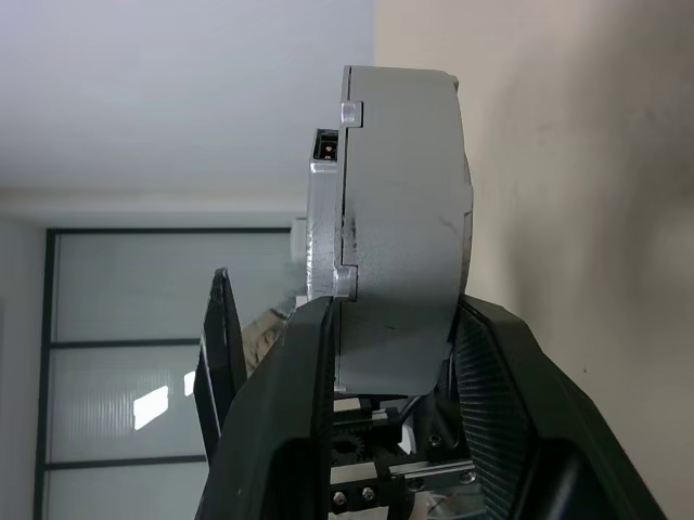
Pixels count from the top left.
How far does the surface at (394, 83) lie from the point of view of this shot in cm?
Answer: 10.3
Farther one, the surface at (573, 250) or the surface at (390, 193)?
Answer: surface at (573, 250)
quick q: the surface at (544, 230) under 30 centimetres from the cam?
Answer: yep
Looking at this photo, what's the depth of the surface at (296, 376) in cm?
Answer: 6.6
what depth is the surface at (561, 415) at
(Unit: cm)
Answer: 6.1
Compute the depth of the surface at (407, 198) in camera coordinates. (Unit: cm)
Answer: 8.8
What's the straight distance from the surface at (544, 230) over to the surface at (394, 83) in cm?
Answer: 11.8
